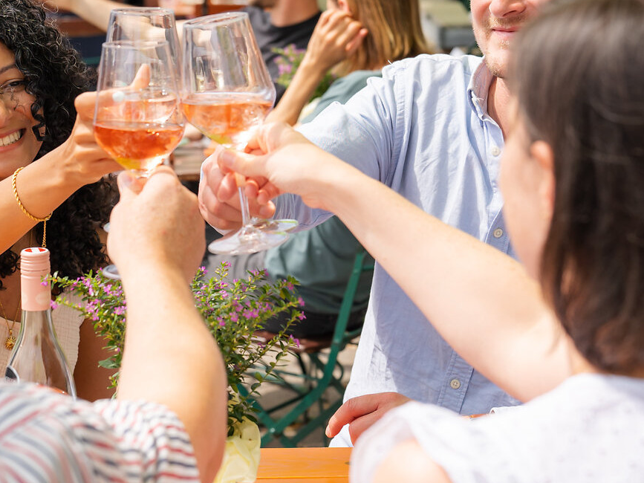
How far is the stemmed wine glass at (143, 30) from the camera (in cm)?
155.9
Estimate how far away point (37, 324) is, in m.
1.543
